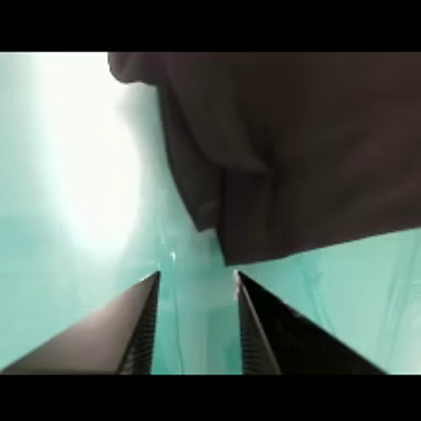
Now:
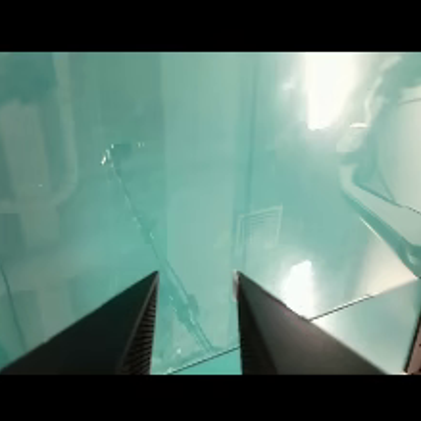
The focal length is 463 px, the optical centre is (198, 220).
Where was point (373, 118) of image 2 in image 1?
out of view
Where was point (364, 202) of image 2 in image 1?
out of view
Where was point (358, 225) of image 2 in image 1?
out of view
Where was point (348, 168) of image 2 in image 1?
out of view
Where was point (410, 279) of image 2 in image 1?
out of view
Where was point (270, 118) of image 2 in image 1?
out of view
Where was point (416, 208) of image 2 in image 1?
out of view
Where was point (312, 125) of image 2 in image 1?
out of view
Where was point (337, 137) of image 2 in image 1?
out of view
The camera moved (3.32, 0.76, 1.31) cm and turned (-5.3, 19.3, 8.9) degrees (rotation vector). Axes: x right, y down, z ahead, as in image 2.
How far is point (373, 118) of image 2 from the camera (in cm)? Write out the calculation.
Match in image 1: out of view, so can't triangulate
Depth: about 40.4 cm
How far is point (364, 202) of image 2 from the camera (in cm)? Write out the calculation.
Match in image 1: out of view, so can't triangulate
Depth: about 44.8 cm
